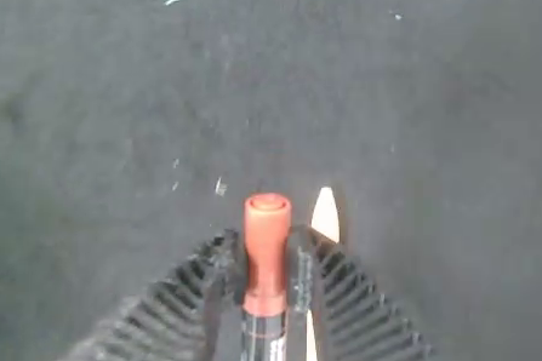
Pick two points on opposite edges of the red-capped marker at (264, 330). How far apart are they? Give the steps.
Real size ≈ 1.0 cm
Opposite edges: (242, 330), (285, 331)
Size in the image = √((285 - 242)² + (331 - 330)²) = 43 px
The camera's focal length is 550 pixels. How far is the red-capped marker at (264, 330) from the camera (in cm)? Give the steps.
Depth = focal length × real size / size in the image = 550 × 1.0 / 43 = 12.8 cm
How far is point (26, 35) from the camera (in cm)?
20.1
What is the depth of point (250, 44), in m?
0.204
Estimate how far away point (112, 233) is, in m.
0.218
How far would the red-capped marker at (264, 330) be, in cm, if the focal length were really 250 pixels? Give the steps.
Depth = focal length × real size / size in the image = 250 × 1.0 / 43 = 5.8 cm
